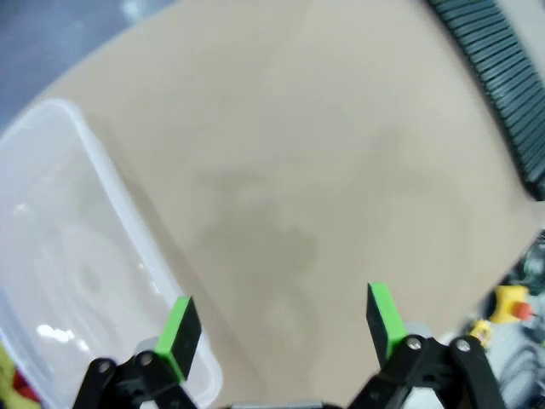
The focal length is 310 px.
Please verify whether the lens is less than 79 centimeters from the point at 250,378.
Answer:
yep
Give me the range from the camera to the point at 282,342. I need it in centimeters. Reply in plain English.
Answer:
The depth of the point at 282,342 is 35.7 centimeters.
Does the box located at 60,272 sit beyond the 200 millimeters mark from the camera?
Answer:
yep
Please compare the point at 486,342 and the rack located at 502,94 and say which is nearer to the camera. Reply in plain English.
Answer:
When the point at 486,342 and the rack located at 502,94 are compared by distance to the camera, the closer is the rack located at 502,94.
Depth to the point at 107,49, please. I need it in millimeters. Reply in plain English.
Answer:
In camera coordinates, the point at 107,49 has a depth of 335 millimeters.
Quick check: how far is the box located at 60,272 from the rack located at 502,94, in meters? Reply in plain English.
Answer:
From the box located at 60,272 to the rack located at 502,94 it is 0.687 meters.
